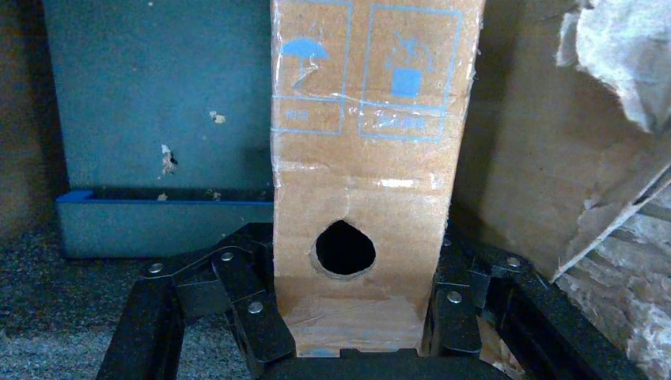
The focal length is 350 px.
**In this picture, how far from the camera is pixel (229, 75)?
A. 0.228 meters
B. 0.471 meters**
A.

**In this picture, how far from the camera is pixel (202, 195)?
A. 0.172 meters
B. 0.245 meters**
B.

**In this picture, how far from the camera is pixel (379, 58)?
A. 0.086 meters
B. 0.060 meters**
A.

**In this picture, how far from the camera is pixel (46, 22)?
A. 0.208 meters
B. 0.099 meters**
A.

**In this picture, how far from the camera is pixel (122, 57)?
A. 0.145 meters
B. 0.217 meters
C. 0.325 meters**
B.

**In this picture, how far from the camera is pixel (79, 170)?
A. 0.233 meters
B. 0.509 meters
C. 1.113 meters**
A.

